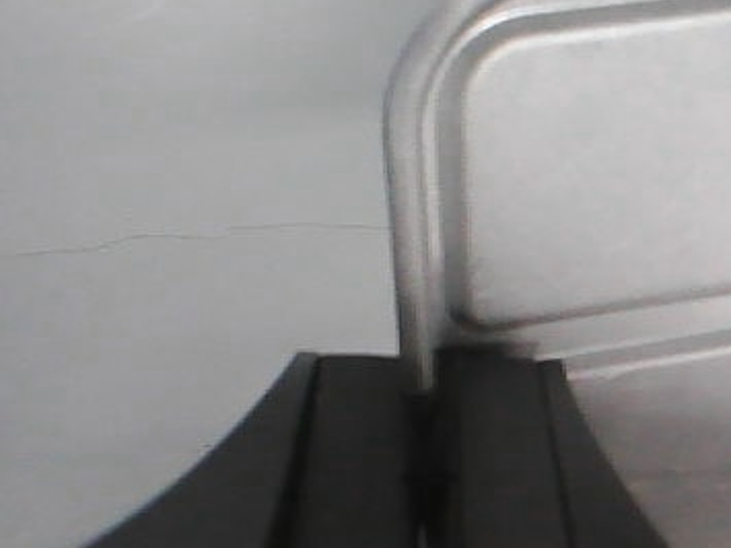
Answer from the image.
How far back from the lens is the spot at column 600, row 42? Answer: 0.121 metres.
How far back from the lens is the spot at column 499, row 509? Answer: 0.089 metres.
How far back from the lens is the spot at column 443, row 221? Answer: 0.123 metres.
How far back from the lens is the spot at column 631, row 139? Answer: 0.125 metres.
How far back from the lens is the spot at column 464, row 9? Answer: 0.116 metres.
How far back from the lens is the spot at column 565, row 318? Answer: 0.133 metres.
